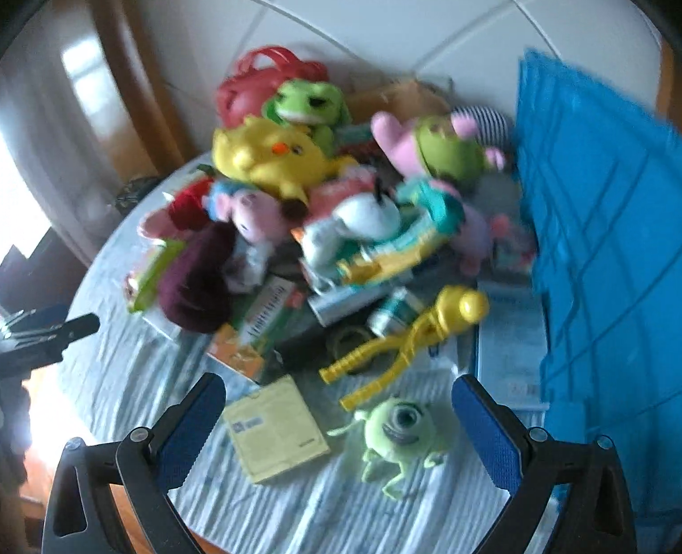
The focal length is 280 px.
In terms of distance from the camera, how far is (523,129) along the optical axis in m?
0.305

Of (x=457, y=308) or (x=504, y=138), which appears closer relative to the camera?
(x=457, y=308)

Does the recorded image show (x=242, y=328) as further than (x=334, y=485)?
Yes

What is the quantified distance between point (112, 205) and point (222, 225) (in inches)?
46.34

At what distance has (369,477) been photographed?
0.750 feet

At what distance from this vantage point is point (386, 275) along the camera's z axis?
28.9 cm

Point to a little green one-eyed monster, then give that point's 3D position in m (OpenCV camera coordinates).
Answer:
(400, 430), at (0.054, 0.137, 0.216)

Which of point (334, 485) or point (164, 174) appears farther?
point (164, 174)

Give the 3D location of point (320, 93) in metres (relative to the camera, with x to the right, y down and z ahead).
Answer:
(-0.037, -0.353, 0.442)

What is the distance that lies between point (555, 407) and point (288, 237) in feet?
1.267

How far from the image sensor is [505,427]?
0.217 ft

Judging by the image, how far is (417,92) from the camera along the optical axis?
47.3 centimetres

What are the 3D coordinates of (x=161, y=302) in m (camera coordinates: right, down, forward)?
(-0.263, 0.034, 0.341)

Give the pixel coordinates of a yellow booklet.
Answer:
(275, 430)

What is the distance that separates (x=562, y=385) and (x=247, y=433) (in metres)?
0.319

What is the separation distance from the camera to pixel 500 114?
0.464m

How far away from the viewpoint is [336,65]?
0.563 meters

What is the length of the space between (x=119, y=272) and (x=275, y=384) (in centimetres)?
51.0

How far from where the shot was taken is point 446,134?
33.8 centimetres

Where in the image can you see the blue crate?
[612,213]
